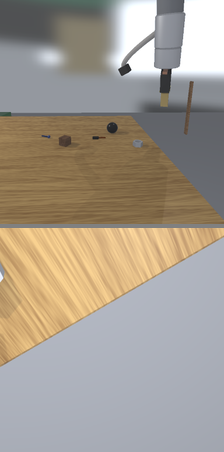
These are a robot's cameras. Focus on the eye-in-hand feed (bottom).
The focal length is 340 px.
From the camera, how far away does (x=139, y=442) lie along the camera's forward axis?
1.555 metres

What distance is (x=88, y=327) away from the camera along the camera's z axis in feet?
4.071

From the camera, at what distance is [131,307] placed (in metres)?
1.244

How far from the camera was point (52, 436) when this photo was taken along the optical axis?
4.674ft

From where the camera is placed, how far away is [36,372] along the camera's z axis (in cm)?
127.5

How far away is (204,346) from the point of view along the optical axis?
4.582 ft

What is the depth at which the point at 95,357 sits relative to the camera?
4.276 feet

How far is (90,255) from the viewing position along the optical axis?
0.209 meters

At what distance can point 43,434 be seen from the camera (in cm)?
141.0
